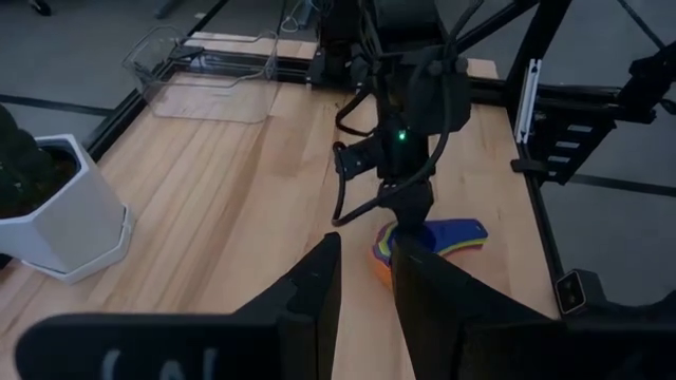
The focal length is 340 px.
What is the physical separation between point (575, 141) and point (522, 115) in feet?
0.61

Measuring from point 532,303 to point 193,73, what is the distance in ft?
2.56

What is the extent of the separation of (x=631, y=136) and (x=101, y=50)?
12.034 feet

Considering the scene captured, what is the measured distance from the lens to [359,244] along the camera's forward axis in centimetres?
48.8

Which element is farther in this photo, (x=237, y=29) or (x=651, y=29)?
(x=651, y=29)

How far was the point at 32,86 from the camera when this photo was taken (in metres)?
2.21

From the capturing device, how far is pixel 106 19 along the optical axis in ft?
9.38

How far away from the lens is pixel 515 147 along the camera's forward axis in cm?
63.4

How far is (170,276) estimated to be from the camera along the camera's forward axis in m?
0.45

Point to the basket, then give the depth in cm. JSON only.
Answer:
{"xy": [206, 73], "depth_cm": 76.6}

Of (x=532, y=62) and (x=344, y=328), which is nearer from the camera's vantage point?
(x=344, y=328)

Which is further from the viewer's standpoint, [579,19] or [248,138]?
[579,19]

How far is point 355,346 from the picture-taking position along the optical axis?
39.8 centimetres

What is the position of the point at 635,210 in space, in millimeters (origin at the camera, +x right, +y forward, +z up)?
(1471, 1684, -85)

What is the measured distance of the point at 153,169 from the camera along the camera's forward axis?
57.3cm

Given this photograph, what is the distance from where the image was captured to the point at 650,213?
66.01 inches

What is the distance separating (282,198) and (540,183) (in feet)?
1.48

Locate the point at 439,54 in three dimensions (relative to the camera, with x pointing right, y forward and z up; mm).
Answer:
(85, 291, 119)
